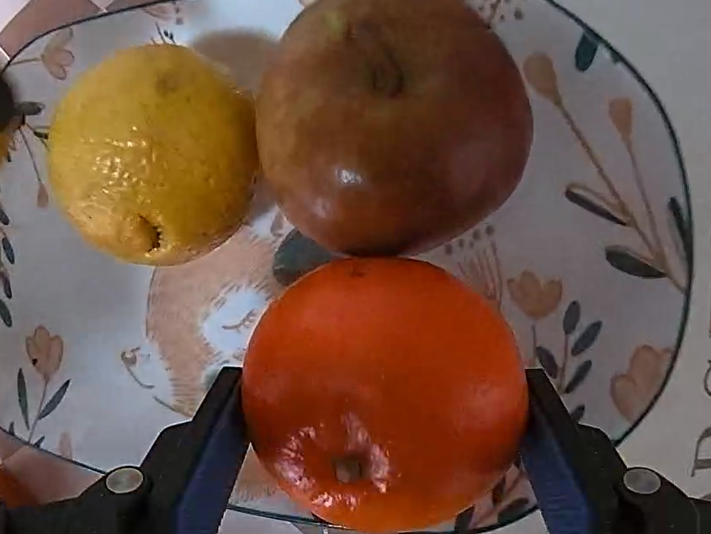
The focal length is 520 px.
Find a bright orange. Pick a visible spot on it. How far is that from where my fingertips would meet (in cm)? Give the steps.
Where the fingertips would meet: pixel (385, 387), depth ≈ 12.9 cm
Bright orange: pixel (386, 407), depth ≈ 9.1 cm
Forward = object depth - fingertip depth = 9.1 - 12.9 = -3.8 cm
Right of the fingertips ≈ 0.0 cm
Down from the fingertips ≈ -0.7 cm
Straight-line distance = √(forward² + right² + down²) = √((-3.8)² + 0.0² + (-0.7)²) = 3.9 cm
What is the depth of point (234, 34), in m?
0.154
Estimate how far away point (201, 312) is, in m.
0.161
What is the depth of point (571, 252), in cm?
14.1
